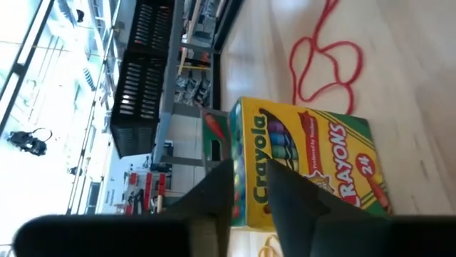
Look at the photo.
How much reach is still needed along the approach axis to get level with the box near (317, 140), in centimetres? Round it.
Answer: 3 centimetres
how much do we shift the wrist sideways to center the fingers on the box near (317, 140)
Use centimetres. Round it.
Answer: right: 4 centimetres
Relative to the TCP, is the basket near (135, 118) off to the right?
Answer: nope
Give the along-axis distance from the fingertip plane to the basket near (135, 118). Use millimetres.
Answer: 167 millimetres
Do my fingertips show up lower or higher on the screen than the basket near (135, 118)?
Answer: lower
